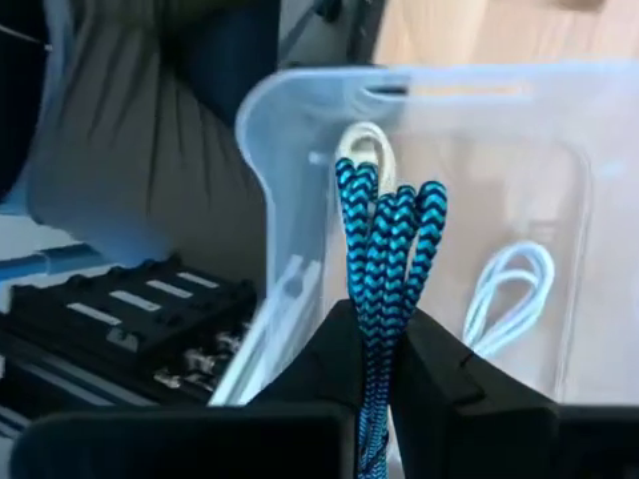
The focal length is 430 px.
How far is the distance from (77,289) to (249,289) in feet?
0.511

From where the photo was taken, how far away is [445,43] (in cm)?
19.5

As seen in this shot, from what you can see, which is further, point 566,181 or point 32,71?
point 32,71

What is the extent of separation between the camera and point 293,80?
0.138 m

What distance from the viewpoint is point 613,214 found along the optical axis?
18.2 cm

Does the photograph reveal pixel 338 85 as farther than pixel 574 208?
No

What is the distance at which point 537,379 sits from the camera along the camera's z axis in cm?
20.1

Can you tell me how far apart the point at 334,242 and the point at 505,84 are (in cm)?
10.7

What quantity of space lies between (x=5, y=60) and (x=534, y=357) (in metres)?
0.520

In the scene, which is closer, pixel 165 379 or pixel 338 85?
pixel 338 85

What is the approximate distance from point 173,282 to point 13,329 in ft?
0.448

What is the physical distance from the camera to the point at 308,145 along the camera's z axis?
0.631 ft

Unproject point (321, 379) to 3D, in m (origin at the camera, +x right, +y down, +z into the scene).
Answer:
(0.000, 0.021, 0.064)

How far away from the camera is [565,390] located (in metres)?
0.198

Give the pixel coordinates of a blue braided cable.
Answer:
(388, 253)

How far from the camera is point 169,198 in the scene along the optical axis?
0.467m

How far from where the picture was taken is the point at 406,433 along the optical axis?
0.255 ft

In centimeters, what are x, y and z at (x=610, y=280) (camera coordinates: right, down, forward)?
(12.8, 1.8, 18.6)
